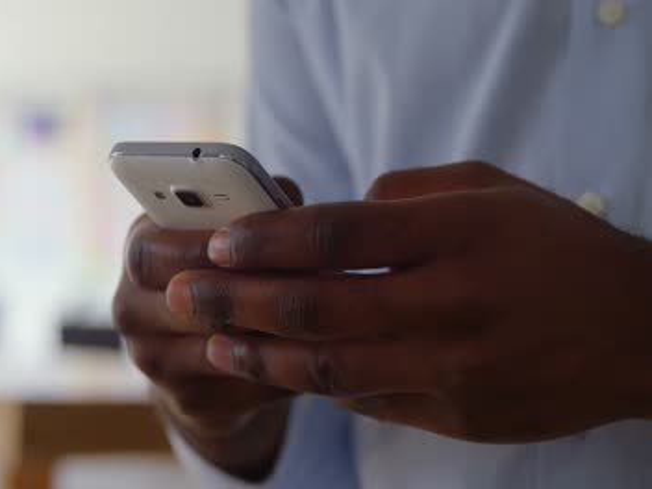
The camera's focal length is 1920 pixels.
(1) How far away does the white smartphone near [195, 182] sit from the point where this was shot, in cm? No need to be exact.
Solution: About 71 cm.
